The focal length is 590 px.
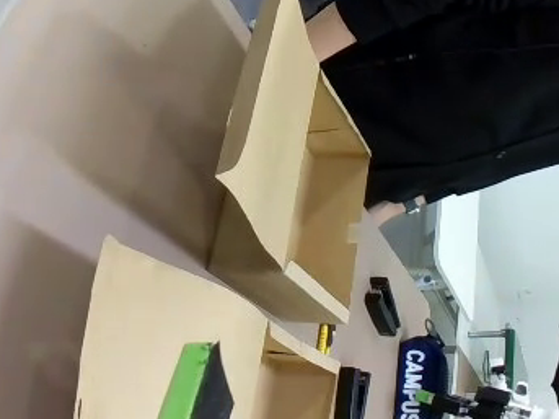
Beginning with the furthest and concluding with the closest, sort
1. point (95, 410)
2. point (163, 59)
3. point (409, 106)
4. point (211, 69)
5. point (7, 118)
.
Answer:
point (409, 106) > point (211, 69) > point (163, 59) > point (7, 118) > point (95, 410)

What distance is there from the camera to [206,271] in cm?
58.7

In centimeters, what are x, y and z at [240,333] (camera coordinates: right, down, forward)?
(-3.4, 10.2, 48.2)

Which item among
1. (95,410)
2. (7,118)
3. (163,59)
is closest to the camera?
(95,410)

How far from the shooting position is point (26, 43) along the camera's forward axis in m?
0.40

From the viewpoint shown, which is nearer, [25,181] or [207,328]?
[25,181]

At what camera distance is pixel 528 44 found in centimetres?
75.0

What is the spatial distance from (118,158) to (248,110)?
5.17 inches

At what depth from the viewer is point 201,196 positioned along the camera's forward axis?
0.58 m

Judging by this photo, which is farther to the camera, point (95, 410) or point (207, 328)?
point (207, 328)

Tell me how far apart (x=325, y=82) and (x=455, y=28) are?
0.878 ft

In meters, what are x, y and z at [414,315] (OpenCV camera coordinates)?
(0.289, 0.231, 1.242)

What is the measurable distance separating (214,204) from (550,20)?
526 mm

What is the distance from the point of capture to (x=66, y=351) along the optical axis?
421mm

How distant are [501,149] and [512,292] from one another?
3.68 meters

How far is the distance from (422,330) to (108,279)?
106.2cm

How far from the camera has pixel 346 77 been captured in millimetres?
905

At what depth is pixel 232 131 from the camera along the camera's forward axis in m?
0.42

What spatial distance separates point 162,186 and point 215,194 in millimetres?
87

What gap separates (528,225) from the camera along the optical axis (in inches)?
148.29

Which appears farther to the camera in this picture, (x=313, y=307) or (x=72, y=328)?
(x=313, y=307)

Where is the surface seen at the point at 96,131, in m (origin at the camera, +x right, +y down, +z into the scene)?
(-0.149, -0.062, 0.462)

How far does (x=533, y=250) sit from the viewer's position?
391.6 cm
